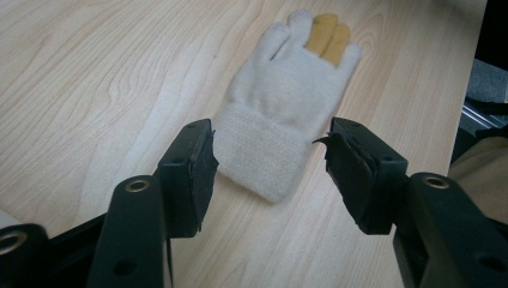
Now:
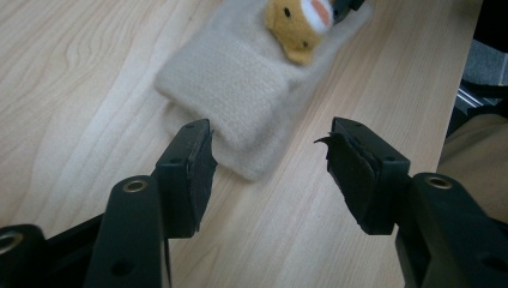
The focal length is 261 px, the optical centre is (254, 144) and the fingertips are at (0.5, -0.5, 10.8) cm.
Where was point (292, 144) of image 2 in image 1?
[309, 169]
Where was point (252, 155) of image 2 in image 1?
[274, 180]
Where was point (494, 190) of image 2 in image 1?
[503, 211]
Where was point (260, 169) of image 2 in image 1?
[282, 193]
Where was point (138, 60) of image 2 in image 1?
[170, 94]
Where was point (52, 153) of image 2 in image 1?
[98, 178]
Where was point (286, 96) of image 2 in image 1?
[301, 122]
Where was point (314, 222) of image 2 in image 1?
[331, 241]
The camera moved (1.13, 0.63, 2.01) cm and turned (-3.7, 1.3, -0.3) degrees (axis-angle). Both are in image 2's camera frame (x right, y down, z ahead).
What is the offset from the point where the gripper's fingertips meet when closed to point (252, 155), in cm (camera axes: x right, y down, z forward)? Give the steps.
Same point in image 1: (274, 180)
Lens distortion: small
With the camera's turn undone = (274, 180) rotated by (3.7, -1.3, 0.3) degrees = (268, 163)
Shift in x = 268 - 252 = 16 px
Pixels from centre = 268 - 254 = 14 px
Depth = (focal length * move right - pixels from centre * move ahead) / shift = (261 * 1.13 - 14 * 2.01) / 16 = (294.93 - 28.14) / 16 = 266.79 / 16 = 16.7 cm
Right of the camera = (x - centre x) * depth / focal length = (252 - 254) * 16.7 / 261 = -0.1 cm
Down from the camera = (y - centre y) * depth / focal length = (155 - 144) * 16.7 / 261 = 0.7 cm
From the fingertips = (right, down, depth) - fingertips = (-0.1, 0.7, 16.7) - (0.5, -0.5, 10.8) = (-0.6, 1.2, 5.9) cm
If I closed now, would that point be between the fingertips? no
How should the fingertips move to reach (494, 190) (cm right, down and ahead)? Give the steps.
Same point in image 1: (503, 211)
Lens distortion: small
With the camera's turn undone = (503, 211) rotated by (3.7, -1.3, 0.3) degrees = (488, 193)
Shift in x = 488 - 494 = -6 px, too small to triangulate
Depth by eye: about 19.7 cm
Right of the camera: about 18.3 cm
Down from the camera: about 3.5 cm
From the fingertips = (right, down, depth) - fingertips = (18.3, 3.5, 19.7) - (0.5, -0.5, 10.8) = (17.8, 4.0, 8.9) cm
If I closed now, would that point be between the fingertips? no
